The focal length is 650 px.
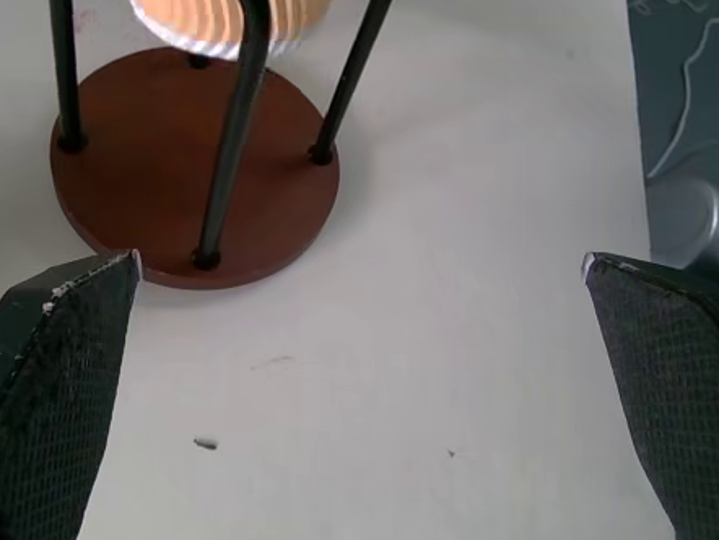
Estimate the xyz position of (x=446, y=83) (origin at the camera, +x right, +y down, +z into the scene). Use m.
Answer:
(0.037, -0.080, 0.274)

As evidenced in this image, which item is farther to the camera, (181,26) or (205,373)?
(205,373)

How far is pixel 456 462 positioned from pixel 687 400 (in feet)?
0.457

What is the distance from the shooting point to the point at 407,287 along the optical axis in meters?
0.232

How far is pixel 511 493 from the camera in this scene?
21.3 cm

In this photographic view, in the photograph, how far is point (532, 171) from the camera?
269 millimetres

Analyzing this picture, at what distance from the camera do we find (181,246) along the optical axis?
208mm

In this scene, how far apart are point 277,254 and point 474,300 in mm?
74

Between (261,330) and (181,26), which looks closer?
(181,26)

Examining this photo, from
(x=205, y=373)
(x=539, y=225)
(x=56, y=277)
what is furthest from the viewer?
(x=539, y=225)

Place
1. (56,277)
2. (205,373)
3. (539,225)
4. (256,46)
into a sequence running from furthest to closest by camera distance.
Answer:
(539,225) → (205,373) → (256,46) → (56,277)

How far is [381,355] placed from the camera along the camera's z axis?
0.722ft

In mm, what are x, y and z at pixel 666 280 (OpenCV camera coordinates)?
(39, 1, 87)

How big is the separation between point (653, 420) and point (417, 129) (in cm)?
18.8

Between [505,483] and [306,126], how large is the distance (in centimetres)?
14.2

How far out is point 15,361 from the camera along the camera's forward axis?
0.062 m

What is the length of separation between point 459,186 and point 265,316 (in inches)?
3.74

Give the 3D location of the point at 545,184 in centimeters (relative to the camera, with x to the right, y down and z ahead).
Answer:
(7.5, -3.5, 26.8)

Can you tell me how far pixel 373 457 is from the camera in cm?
20.6

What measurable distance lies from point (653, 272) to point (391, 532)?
0.136m

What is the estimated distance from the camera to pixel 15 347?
0.064m

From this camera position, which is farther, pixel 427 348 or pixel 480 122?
pixel 480 122

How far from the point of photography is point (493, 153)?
266 mm
